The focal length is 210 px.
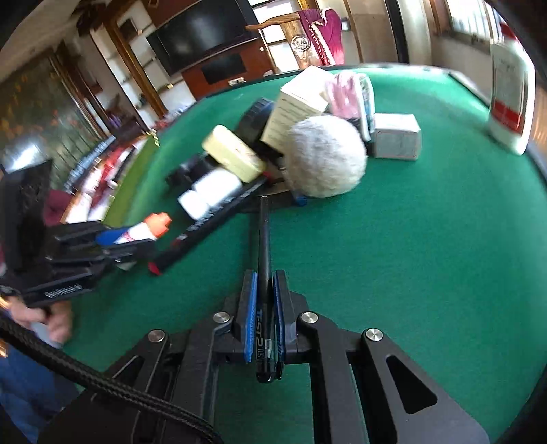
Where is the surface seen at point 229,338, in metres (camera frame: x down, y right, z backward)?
(0.041, -0.012, -0.069)

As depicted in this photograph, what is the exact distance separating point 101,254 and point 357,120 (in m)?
0.241

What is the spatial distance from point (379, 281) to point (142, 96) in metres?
3.162

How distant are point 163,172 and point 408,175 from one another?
0.356 metres

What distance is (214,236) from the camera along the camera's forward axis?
191 mm

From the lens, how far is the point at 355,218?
150 mm

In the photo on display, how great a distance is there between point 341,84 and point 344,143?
0.071m

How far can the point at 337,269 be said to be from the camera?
132 mm

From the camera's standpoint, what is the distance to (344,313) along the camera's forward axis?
0.112m

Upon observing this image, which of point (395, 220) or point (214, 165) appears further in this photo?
point (214, 165)

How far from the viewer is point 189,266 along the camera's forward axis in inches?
7.03

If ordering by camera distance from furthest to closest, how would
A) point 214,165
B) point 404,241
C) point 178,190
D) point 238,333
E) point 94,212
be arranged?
point 94,212 > point 178,190 > point 214,165 > point 404,241 > point 238,333

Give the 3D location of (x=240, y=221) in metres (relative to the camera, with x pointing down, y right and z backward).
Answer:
(-0.003, -0.020, -0.191)

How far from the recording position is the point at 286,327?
0.237ft

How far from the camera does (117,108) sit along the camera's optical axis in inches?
90.42

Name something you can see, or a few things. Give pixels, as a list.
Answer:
- large white bottle (509,92)

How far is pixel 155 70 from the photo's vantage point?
1.838 m

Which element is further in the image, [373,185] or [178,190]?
[178,190]
